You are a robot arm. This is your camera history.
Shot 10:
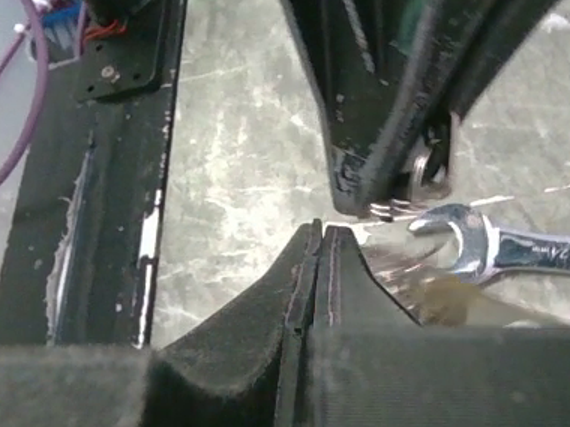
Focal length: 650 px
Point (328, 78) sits 166 mm from the camera.
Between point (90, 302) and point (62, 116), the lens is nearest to point (90, 302).
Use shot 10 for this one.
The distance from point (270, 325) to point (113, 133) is 416 mm.
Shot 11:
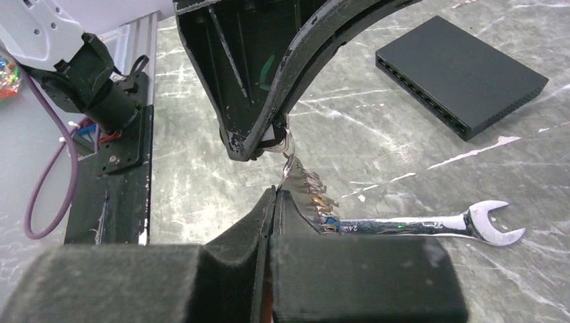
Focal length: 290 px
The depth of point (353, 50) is 424 mm.
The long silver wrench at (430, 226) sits 276 mm from the camera.
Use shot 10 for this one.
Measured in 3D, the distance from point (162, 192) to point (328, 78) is 291 mm.
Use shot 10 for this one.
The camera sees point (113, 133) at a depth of 481 mm.
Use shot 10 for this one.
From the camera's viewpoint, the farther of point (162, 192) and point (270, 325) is point (162, 192).
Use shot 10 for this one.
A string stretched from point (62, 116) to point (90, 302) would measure 161 mm.
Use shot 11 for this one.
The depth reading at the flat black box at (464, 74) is 329 mm.
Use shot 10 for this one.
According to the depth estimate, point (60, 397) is 35 mm from the camera.
